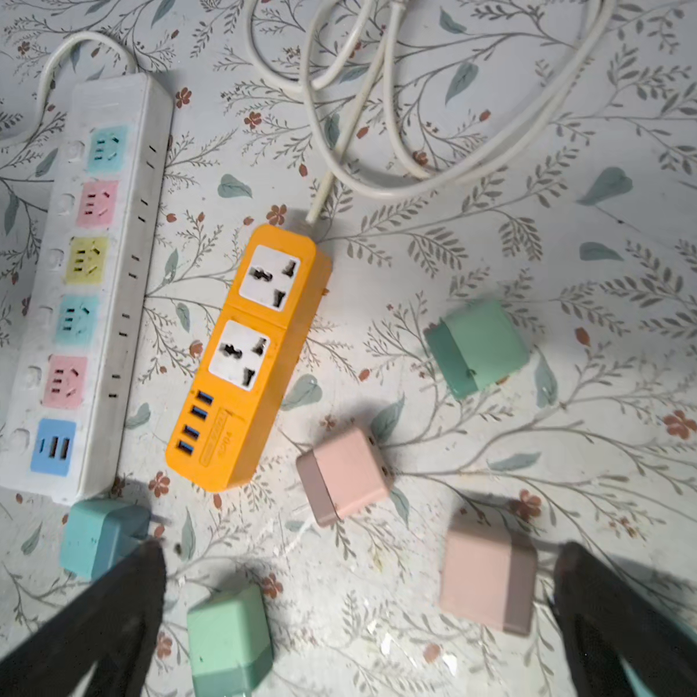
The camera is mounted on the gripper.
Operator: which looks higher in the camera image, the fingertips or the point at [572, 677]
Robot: the fingertips
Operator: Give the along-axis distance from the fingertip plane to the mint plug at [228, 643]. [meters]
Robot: around 0.07 meters
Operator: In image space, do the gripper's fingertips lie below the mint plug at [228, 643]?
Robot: no
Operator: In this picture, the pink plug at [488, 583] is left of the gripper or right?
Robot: right
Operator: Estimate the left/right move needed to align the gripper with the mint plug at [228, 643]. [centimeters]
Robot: 8 centimeters left
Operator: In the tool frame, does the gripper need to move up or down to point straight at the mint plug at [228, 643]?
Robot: down
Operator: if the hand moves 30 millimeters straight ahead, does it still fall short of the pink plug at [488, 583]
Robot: yes
